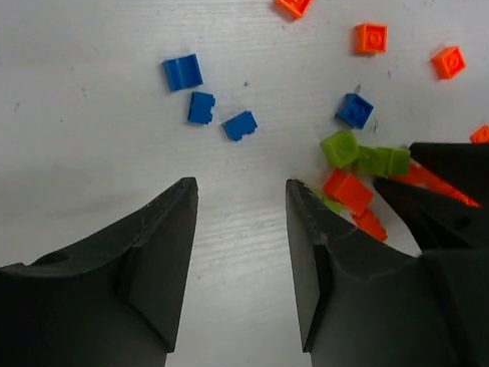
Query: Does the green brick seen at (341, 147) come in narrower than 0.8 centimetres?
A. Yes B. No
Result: B
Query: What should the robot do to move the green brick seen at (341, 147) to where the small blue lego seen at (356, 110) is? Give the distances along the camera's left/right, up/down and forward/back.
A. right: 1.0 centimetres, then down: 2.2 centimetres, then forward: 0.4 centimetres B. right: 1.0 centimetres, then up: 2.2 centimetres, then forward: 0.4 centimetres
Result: B
